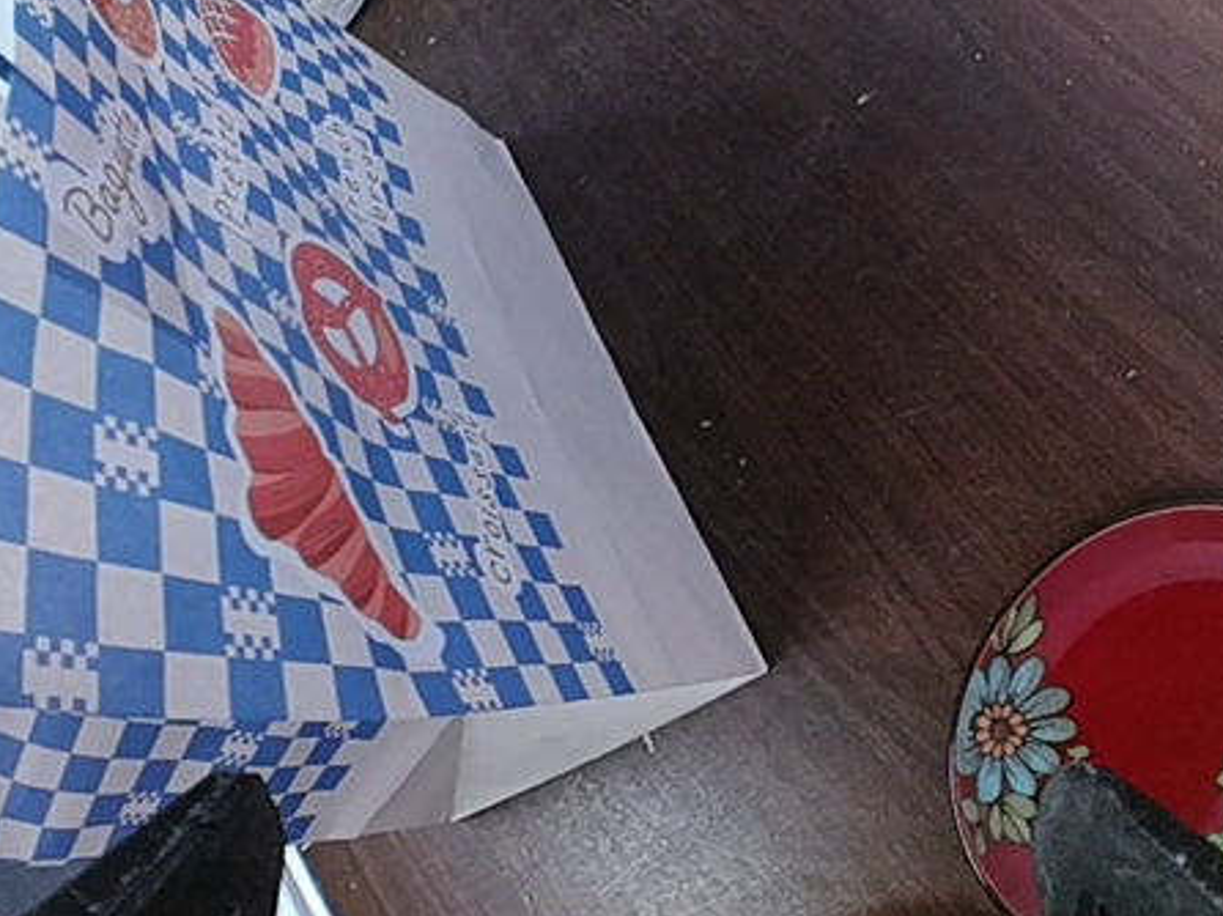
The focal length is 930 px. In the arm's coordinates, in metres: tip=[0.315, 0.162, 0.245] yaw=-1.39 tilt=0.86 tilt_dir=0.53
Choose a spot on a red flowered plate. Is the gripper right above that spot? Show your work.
Red flowered plate: at (1205, 654)
Where the gripper would land: (906, 732)
Offset right in the image ≈ 0.105 m
Offset up in the image ≈ 0.014 m
Image right, in the arm's axes = (cos(yaw), sin(yaw)) = (cos(-1.39), sin(-1.39)) = (0.180, -0.984)
Image up, in the arm's axes = (-sin(yaw), cos(yaw)) = (0.984, 0.180)
Move = offset right × image right + offset up × image up = 0.105 × (0.180, -0.984) + 0.014 × (0.984, 0.180) = (0.033, -0.101) m
New position = tip + move = (0.315, 0.162) + (0.033, -0.101) = (0.348, 0.061) m
Length of the move = √(0.033² + (-0.101)²) = 0.106 m
Lined up (within 0.02 m)? 0.106 ≥ 0.02, so no
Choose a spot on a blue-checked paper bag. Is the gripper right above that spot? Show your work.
Blue-checked paper bag: at (204, 404)
Where the gripper would land: (906, 732)
Offset right in the image ≈ -0.084 m
Offset up in the image ≈ 0.063 m
Image right, in the arm's axes = (cos(yaw), sin(yaw)) = (cos(-1.39), sin(-1.39)) = (0.180, -0.984)
Image up, in the arm's axes = (-sin(yaw), cos(yaw)) = (0.984, 0.180)
Move = offset right × image right + offset up × image up = -0.084 × (0.180, -0.984) + 0.063 × (0.984, 0.180) = (0.047, 0.094) m
New position = tip + move = (0.315, 0.162) + (0.047, 0.094) = (0.362, 0.256) m
Length of the move = √(0.047² + 0.094²) = 0.105 m
Lined up (within 0.02 m)? 0.105 ≥ 0.02, so no
